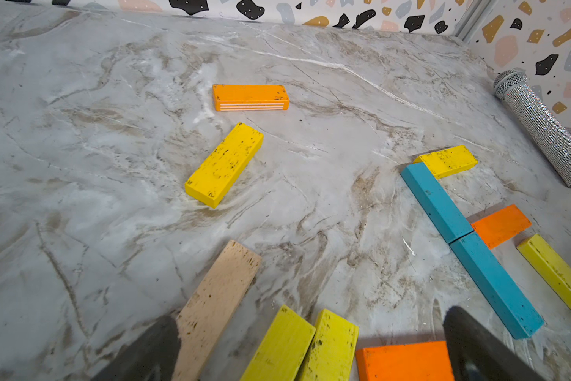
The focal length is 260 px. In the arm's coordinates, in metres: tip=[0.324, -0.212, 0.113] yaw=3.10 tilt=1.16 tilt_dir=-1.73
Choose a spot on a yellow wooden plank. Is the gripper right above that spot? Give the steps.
Yellow wooden plank: at (272, 369)
Going straight down, the gripper lands at: (266, 357)
Offset right in the image ≈ 0.004 m
Offset up in the image ≈ -0.006 m
Image right, in the arm's axes = (cos(yaw), sin(yaw)) = (cos(3.10), sin(3.10)) = (-0.999, 0.042)
Image up, in the arm's axes = (-sin(yaw), cos(yaw)) = (-0.042, -0.999)
Move = offset right × image right + offset up × image up = 0.004 × (-0.999, 0.042) + (-0.006) × (-0.042, -0.999) = (-0.004, 0.006) m
Goal = tip + move = (0.324, -0.212) + (-0.004, 0.006) = (0.320, -0.206) m
Length of the move = √((-0.004)² + 0.006²) = 0.007 m
Lined up (within 0.02 m)? 0.007 < 0.02, so yes
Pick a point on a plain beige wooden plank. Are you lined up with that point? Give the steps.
Plain beige wooden plank: at (206, 314)
Going straight down, the gripper lands at: (266, 357)
Offset right in the image ≈ -0.042 m
Offset up in the image ≈ 0.021 m
Image right, in the arm's axes = (cos(yaw), sin(yaw)) = (cos(3.10), sin(3.10)) = (-0.999, 0.042)
Image up, in the arm's axes = (-sin(yaw), cos(yaw)) = (-0.042, -0.999)
Move = offset right × image right + offset up × image up = -0.042 × (-0.999, 0.042) + 0.021 × (-0.042, -0.999) = (0.041, -0.023) m
Goal = tip + move = (0.324, -0.212) + (0.041, -0.023) = (0.365, -0.235) m
Length of the move = √(0.041² + (-0.023)²) = 0.047 m
Lined up (within 0.02 m)? 0.047 ≥ 0.02, so no
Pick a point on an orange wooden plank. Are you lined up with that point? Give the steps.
Orange wooden plank: at (507, 222)
Going straight down, the gripper lands at: (266, 357)
Offset right in the image ≈ 0.262 m
Offset up in the image ≈ 0.125 m
Image right, in the arm's axes = (cos(yaw), sin(yaw)) = (cos(3.10), sin(3.10)) = (-0.999, 0.042)
Image up, in the arm's axes = (-sin(yaw), cos(yaw)) = (-0.042, -0.999)
Move = offset right × image right + offset up × image up = 0.262 × (-0.999, 0.042) + 0.125 × (-0.042, -0.999) = (-0.267, -0.114) m
Goal = tip + move = (0.324, -0.212) + (-0.267, -0.114) = (0.057, -0.326) m
Length of the move = √((-0.267)² + (-0.114)²) = 0.290 m
Lined up (within 0.02 m)? 0.290 ≥ 0.02, so no
